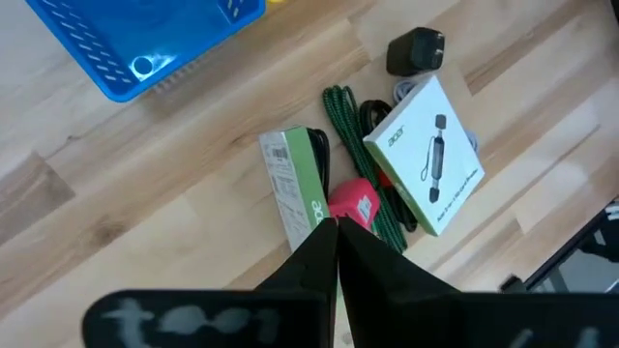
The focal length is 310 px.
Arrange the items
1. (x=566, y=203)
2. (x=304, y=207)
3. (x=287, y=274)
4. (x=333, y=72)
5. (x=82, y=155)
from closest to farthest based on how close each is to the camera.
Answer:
1. (x=287, y=274)
2. (x=304, y=207)
3. (x=82, y=155)
4. (x=333, y=72)
5. (x=566, y=203)

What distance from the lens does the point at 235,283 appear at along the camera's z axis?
0.279 m

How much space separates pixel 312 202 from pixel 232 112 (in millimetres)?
115

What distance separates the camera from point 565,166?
37.4 cm

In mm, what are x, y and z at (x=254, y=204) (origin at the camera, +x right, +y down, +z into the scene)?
(-50, 24, 275)

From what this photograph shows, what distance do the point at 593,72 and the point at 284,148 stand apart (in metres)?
0.407

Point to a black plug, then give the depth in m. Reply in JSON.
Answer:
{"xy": [416, 50], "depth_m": 0.257}

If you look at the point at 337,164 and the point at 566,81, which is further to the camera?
the point at 566,81

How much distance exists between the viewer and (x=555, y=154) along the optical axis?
36.8 centimetres

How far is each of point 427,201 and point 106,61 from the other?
267 millimetres

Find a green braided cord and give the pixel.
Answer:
(350, 136)

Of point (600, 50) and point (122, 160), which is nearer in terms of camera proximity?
point (122, 160)

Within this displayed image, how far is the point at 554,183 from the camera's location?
37.3 cm

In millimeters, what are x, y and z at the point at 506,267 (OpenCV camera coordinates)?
(230, 107, 368)

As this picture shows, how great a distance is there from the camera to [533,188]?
364 mm

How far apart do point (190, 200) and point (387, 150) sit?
16.6 cm

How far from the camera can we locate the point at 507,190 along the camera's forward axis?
1.160 feet

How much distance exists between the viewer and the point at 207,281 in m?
0.272

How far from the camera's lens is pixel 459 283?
351 mm
